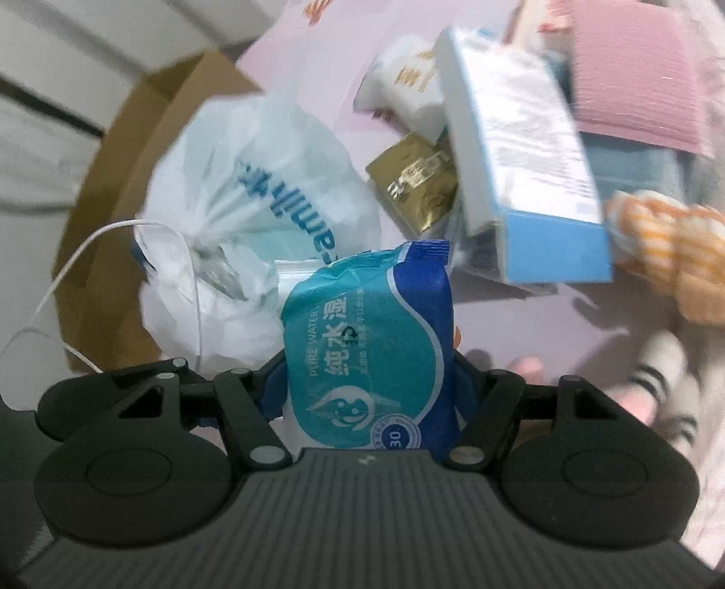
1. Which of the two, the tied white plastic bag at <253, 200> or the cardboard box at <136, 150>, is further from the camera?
The cardboard box
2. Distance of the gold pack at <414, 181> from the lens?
22.3 centimetres
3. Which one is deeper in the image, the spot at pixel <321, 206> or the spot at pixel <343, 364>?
The spot at pixel <321, 206>
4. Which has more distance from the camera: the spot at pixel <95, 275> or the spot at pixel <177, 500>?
The spot at pixel <95, 275>
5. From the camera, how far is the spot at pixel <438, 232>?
20.9 centimetres
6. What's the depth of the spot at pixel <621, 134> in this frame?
12.4 centimetres
